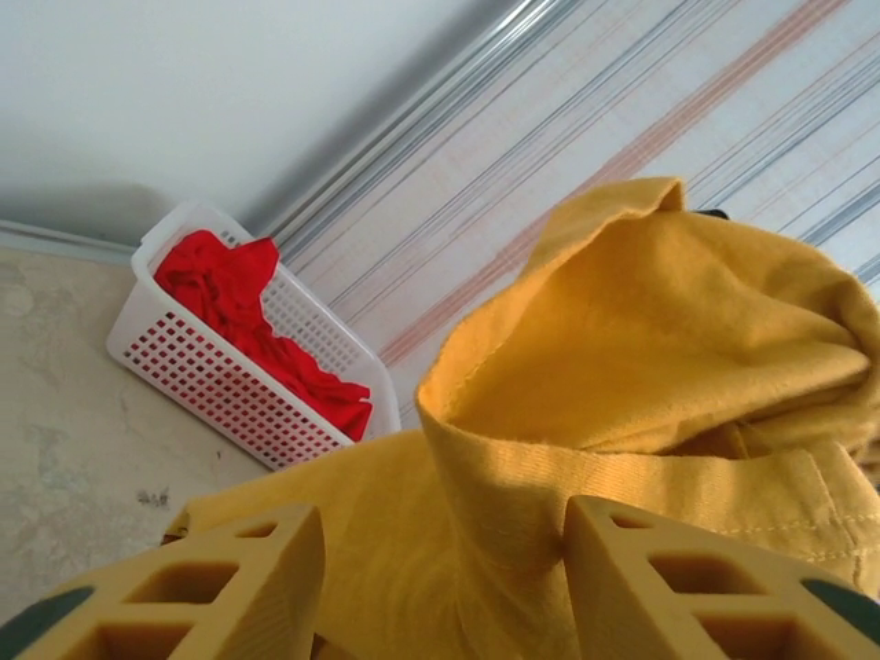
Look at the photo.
- For someone looking through this camera's viewfinder, is the basket seen at x=160, y=340 on their left or right?
= left
- Would the centre of the photo get closer to the basket seen at x=160, y=340 if the basket seen at x=160, y=340 were nudged slightly leftward?
= no
